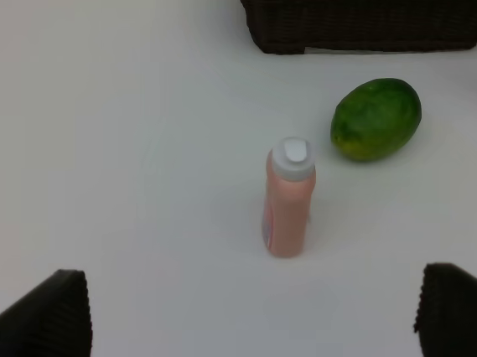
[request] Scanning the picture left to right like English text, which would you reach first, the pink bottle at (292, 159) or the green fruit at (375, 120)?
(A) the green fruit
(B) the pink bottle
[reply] B
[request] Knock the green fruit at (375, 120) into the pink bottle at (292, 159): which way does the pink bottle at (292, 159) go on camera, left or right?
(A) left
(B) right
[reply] A
